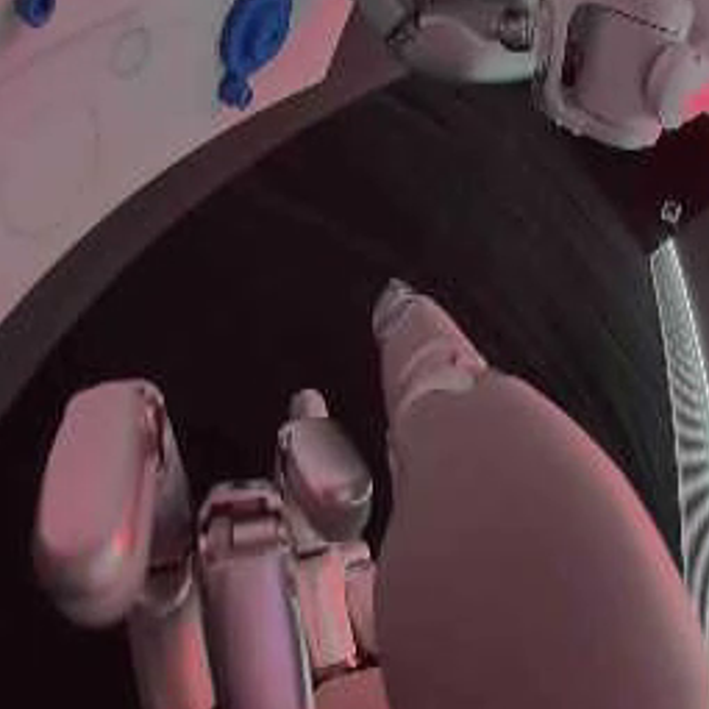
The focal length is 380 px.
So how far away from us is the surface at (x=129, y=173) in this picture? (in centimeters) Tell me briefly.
The z-distance from the camera to the surface at (x=129, y=173) is 22.7 centimeters.
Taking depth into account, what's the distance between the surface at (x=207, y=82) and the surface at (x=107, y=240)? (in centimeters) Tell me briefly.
As the crow flies, the surface at (x=207, y=82) to the surface at (x=107, y=240) is 11.2 centimeters.
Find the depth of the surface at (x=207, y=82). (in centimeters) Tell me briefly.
Relative to the camera, the surface at (x=207, y=82) sits at a depth of 24.1 centimeters.
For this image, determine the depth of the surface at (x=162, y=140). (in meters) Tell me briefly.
From the lens, the surface at (x=162, y=140) is about 0.238 meters away.
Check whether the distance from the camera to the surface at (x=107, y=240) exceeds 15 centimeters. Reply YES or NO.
YES
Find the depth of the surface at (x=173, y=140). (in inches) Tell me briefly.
The depth of the surface at (x=173, y=140) is 9.8 inches.
